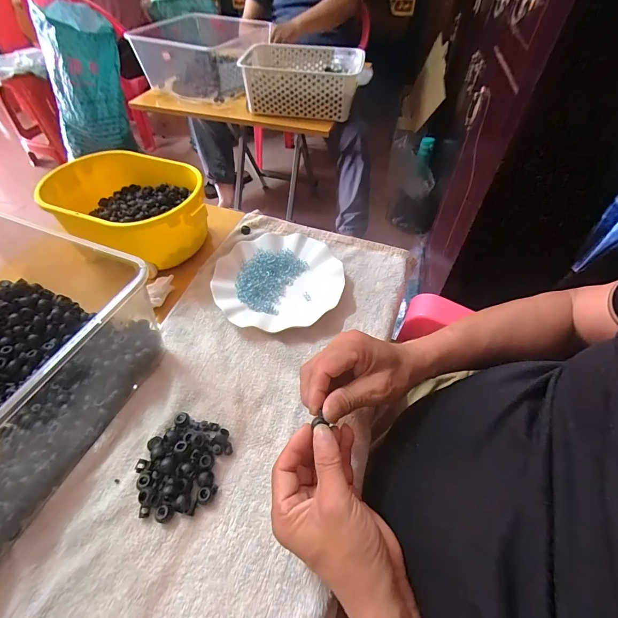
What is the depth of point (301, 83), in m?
0.827
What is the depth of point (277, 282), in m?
0.463
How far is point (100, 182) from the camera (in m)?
0.453
